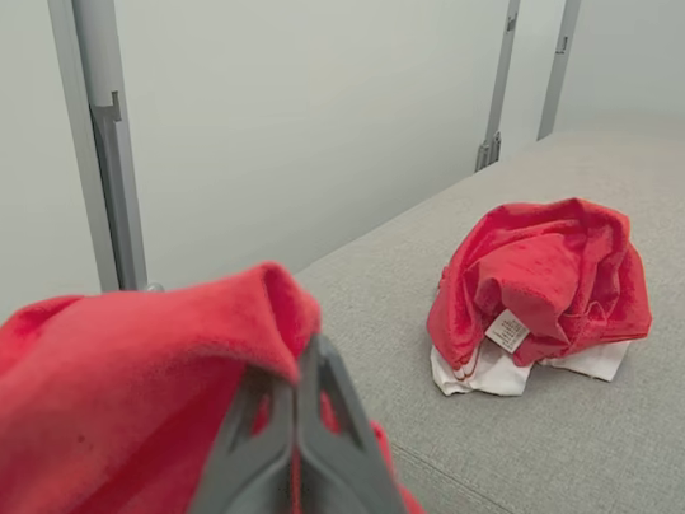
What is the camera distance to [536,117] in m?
1.553

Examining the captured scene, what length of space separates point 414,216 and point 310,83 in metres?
0.319

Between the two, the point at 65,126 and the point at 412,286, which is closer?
the point at 412,286

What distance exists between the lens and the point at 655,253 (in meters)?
0.666

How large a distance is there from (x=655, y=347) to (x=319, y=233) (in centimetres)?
69.3

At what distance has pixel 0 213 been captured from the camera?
0.631 meters

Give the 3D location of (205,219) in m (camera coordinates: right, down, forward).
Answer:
(-0.196, -0.053, 0.889)

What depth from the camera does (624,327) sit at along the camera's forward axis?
18.37 inches

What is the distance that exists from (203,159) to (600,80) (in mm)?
968

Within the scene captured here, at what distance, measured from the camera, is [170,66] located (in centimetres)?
75.8

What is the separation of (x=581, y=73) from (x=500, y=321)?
114.3 cm

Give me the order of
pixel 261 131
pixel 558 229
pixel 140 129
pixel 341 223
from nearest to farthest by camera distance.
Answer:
1. pixel 558 229
2. pixel 140 129
3. pixel 261 131
4. pixel 341 223

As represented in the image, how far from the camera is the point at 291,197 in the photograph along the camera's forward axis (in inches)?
40.55

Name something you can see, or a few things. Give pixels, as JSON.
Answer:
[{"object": "red fabric", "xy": [94, 471]}]

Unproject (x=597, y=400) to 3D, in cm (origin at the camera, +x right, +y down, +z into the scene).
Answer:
(19.2, 10.8, 46.4)

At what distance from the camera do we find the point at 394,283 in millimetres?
617

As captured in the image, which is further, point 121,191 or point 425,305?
point 121,191

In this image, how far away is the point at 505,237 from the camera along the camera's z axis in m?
0.495
